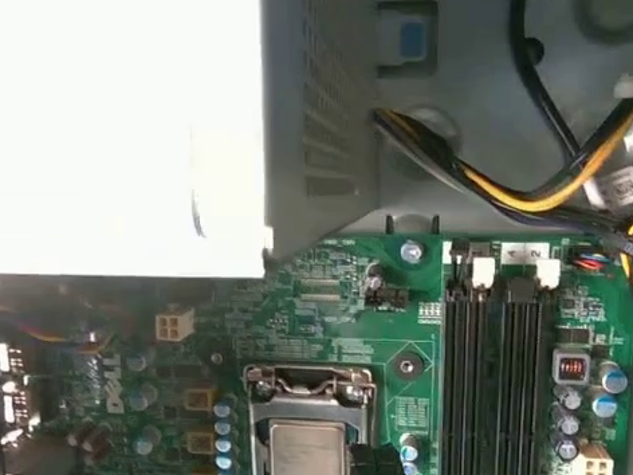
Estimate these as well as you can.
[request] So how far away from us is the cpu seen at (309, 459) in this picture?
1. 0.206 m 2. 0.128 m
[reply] 1. 0.206 m
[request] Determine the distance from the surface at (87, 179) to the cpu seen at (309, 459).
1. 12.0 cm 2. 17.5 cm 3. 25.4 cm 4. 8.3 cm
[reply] 2. 17.5 cm
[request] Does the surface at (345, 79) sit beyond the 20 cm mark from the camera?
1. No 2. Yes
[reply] 1. No
